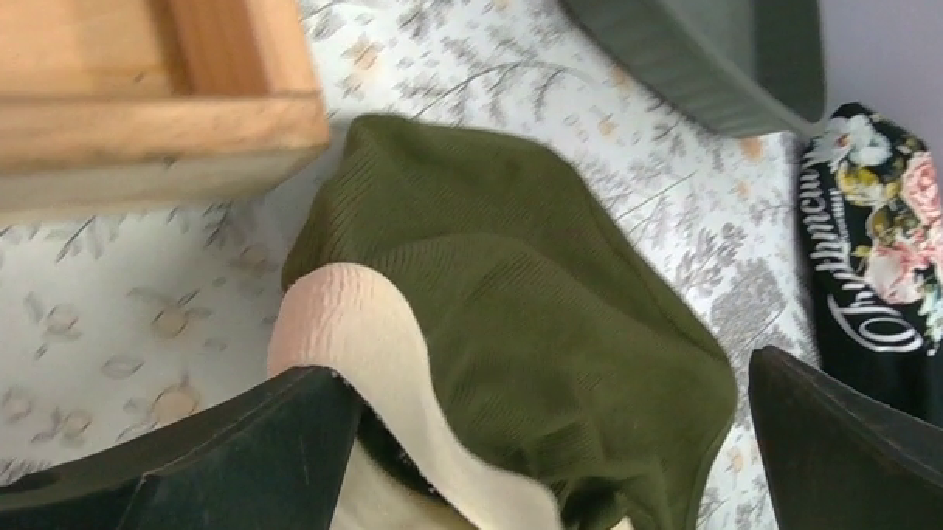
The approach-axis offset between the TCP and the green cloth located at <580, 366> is 7.8 centimetres.
